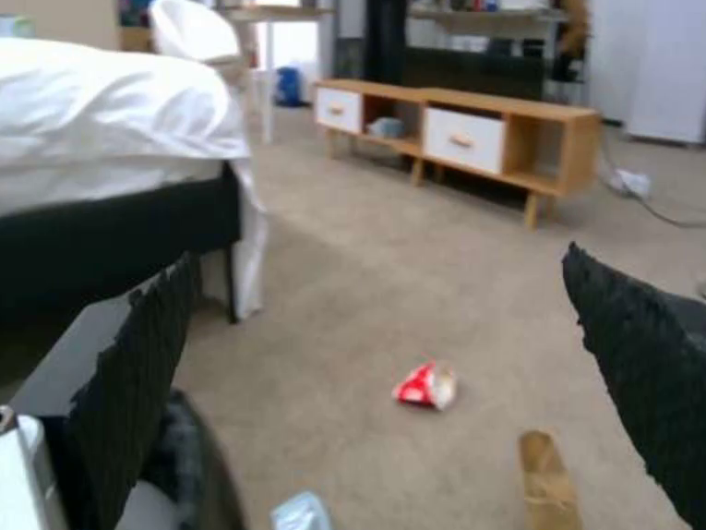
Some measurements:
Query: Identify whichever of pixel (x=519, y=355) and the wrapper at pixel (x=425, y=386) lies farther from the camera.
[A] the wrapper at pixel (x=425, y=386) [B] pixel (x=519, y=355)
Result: B
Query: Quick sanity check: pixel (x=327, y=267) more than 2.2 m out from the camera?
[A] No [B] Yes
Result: A
